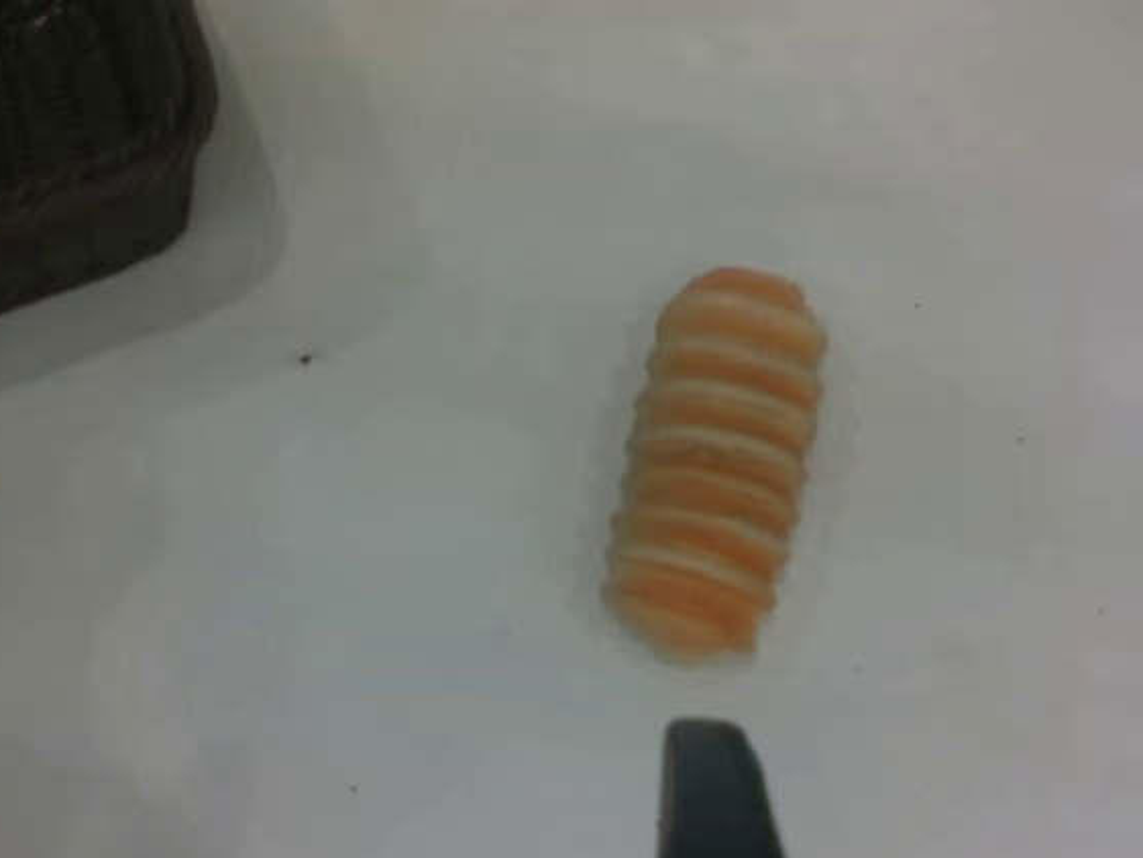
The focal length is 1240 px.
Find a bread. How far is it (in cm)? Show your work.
Location: (716, 469)
Opposite edges: (626, 447), (804, 482)
Span in the image = √((804 - 626)² + (482 - 447)²) = 181 px
True span ≈ 6.3 cm
Distance from the camera = focal length × true span / span in the image = 1240 × 6.3 / 181 = 43.2 cm
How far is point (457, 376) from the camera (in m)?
0.49
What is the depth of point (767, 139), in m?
0.52
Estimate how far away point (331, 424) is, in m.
0.49
